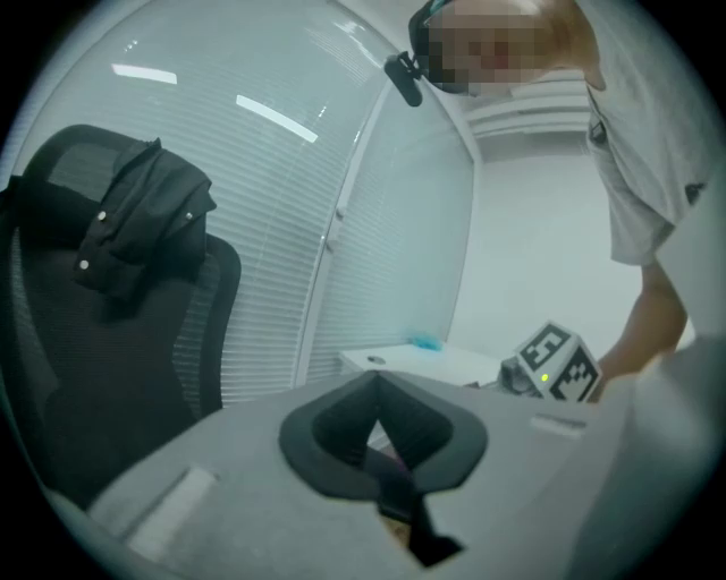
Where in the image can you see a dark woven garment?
(142, 214)

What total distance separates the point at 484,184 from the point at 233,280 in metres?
2.126

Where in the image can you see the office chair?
(68,363)

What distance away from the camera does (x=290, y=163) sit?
39.8 centimetres

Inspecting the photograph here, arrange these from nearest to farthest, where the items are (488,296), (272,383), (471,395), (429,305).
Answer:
(471,395), (272,383), (429,305), (488,296)

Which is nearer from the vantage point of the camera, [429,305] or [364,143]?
[364,143]

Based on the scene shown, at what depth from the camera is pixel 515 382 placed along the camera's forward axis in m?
0.140

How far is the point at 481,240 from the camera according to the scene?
129.7 centimetres

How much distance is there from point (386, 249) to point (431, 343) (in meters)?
0.538

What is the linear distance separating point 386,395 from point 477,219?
1720mm

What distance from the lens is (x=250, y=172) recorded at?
0.338 metres

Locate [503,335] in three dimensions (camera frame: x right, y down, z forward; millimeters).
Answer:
(996, 349, 1044)

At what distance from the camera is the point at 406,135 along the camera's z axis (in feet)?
2.164

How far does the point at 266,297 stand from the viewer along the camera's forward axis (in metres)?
0.423

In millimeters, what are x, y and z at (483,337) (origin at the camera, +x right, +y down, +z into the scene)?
(876, 366, 1122)

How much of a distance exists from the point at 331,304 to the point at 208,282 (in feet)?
1.157

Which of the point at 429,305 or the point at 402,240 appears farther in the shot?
the point at 429,305

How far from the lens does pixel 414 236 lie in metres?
0.788

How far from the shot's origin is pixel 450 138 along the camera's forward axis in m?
0.956
